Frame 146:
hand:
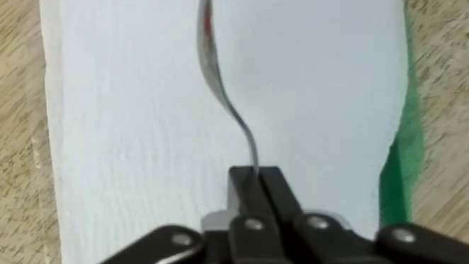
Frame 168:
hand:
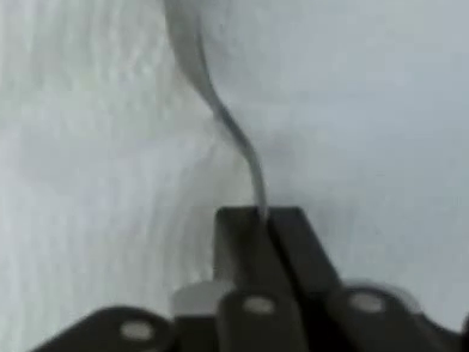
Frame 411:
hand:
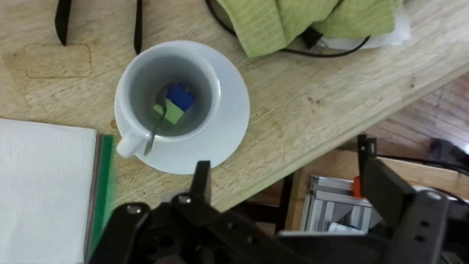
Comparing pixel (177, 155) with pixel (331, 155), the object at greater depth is pixel (331, 155).
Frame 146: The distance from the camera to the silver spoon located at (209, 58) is nine inches.
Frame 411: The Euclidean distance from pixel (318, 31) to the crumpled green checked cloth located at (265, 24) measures four inches.
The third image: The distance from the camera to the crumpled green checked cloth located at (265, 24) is fourteen inches.
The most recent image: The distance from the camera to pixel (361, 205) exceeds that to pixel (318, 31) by three inches.
